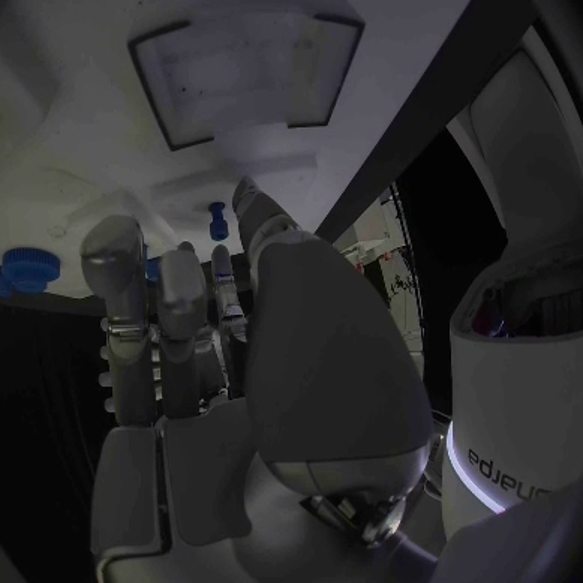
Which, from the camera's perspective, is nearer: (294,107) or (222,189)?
(294,107)

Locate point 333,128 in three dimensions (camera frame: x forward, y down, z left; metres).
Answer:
(0.104, -0.077, -0.027)

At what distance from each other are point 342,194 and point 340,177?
34 mm

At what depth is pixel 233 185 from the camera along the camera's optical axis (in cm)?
11.8

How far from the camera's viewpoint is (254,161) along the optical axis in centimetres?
11.1

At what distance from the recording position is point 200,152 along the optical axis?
91mm

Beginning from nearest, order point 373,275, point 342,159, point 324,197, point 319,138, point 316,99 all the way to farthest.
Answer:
point 316,99 → point 319,138 → point 342,159 → point 324,197 → point 373,275

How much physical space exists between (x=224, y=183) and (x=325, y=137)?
0.068 metres

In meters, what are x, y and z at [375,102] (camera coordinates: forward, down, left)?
(0.091, -0.085, -0.051)

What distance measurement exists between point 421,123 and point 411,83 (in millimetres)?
49

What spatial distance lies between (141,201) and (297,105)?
10.9cm

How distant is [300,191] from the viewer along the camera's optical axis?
0.153 meters

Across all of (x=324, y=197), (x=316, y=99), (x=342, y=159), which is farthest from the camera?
(x=324, y=197)

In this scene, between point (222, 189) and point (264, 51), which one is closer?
point (264, 51)

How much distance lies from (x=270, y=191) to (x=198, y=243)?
95 mm

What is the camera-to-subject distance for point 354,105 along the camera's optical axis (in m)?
0.091

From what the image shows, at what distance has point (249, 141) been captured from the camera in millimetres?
97

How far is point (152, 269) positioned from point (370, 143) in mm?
212

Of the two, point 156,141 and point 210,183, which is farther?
point 210,183

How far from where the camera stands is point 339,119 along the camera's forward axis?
9.8 centimetres

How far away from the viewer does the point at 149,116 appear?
0.059 meters

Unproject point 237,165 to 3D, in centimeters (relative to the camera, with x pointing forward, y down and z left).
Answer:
(10.9, -6.1, 3.2)

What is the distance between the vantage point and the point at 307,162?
125 mm
